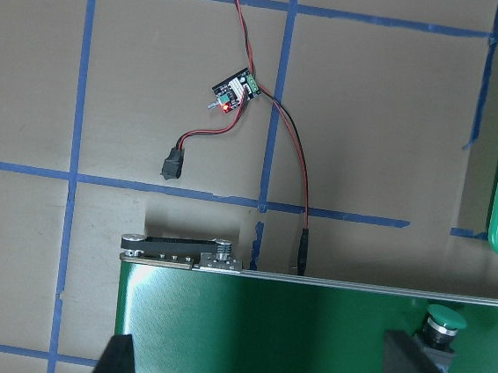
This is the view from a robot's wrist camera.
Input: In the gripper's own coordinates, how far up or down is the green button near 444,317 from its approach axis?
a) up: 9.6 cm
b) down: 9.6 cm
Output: b
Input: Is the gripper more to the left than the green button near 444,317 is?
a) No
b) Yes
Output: b
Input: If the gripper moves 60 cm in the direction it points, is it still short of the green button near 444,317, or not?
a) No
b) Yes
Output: a
